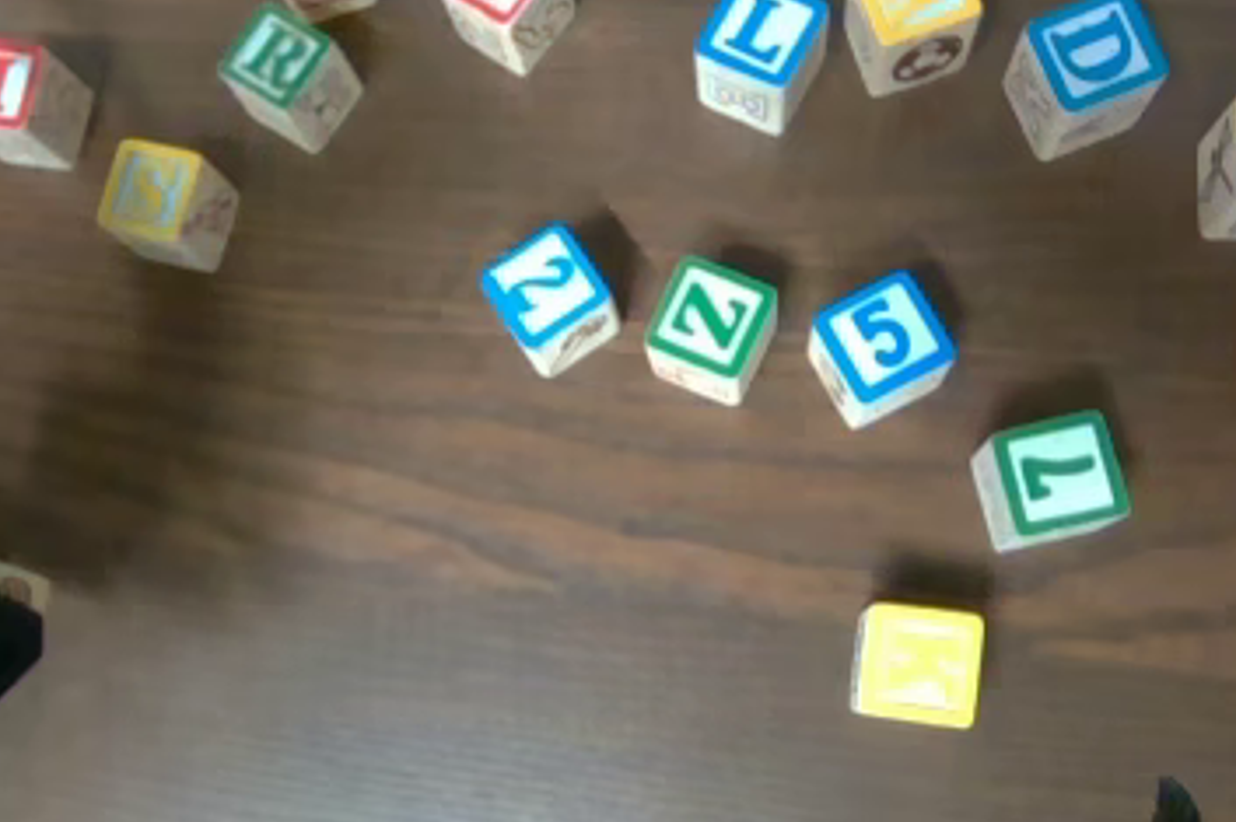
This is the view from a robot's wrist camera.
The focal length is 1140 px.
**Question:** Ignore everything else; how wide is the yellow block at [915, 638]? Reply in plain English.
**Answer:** Just about 0.031 m.

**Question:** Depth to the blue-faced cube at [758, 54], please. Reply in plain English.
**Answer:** It's 0.333 m away.

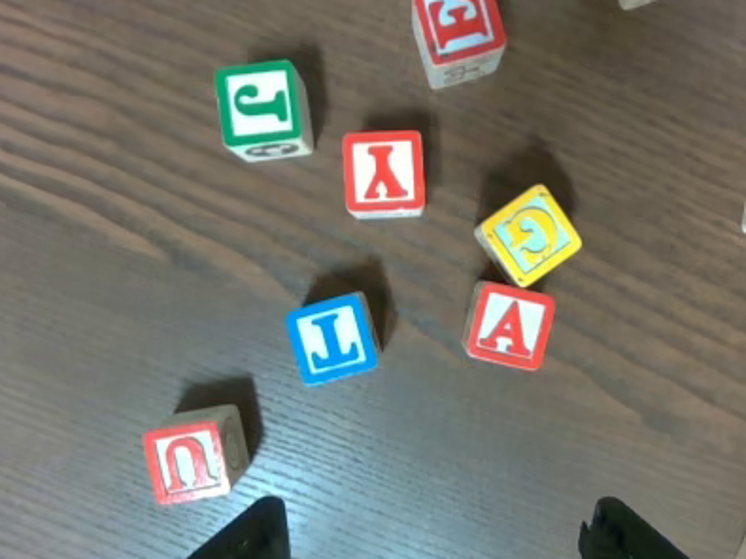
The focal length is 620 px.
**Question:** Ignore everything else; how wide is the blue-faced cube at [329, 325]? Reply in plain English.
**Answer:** Just about 0.032 m.

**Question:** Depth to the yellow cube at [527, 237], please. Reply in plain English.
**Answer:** It's 0.239 m away.

